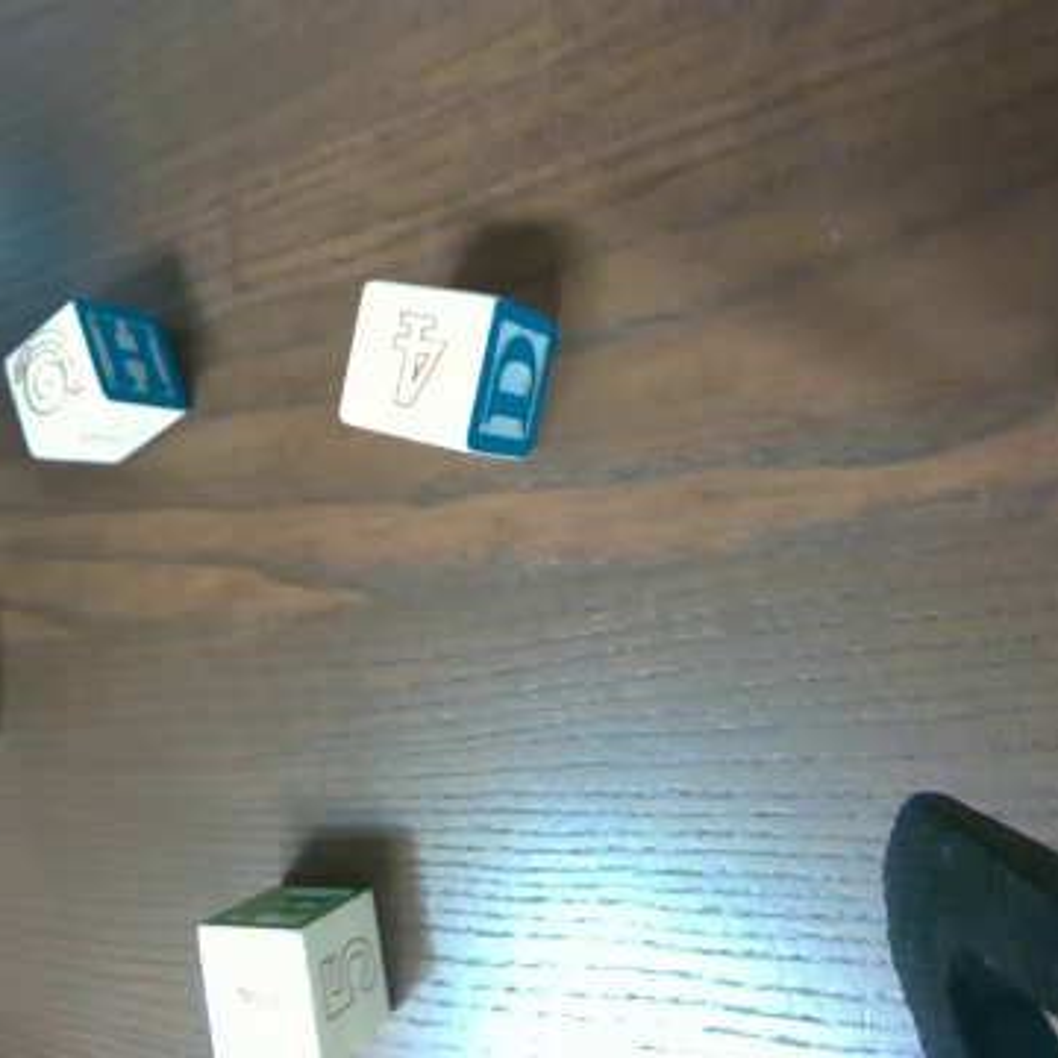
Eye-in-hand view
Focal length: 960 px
Can you estimate how long the block near 451,354 is?
=> approximately 4.0 cm
How much is the width of the block near 451,354?
=> approximately 2.9 cm
What distance separates the block near 451,354 from the camera?
=> approximately 18.1 cm
